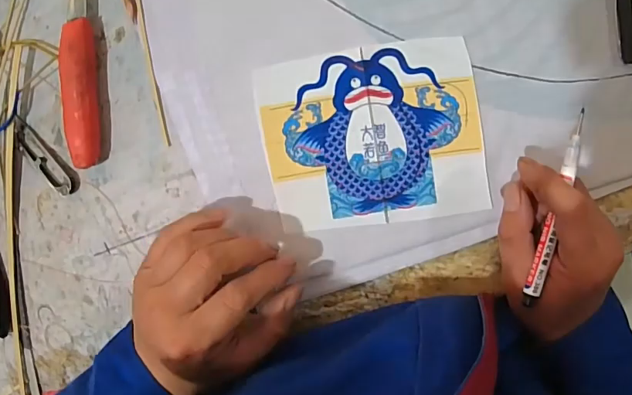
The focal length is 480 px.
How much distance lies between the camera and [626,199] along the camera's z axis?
31.8 centimetres

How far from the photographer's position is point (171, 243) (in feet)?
0.941

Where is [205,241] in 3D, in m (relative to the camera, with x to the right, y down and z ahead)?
(-0.066, 0.026, 0.279)

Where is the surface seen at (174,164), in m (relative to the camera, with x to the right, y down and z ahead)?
(-0.101, -0.024, 0.334)

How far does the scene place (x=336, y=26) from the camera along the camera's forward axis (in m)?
0.306

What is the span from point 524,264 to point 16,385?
1.547 feet

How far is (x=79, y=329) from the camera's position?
0.369 meters

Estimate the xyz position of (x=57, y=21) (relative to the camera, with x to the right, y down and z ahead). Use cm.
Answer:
(-20.1, -13.9, 31.5)

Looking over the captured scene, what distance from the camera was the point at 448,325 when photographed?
272 millimetres

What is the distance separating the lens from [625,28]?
0.283m

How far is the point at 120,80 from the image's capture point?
1.068 feet

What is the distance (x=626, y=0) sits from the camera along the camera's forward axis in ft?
0.910

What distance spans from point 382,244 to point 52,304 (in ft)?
0.942

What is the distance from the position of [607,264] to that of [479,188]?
0.340ft

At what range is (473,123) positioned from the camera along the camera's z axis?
312 mm

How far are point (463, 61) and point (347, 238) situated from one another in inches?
5.75
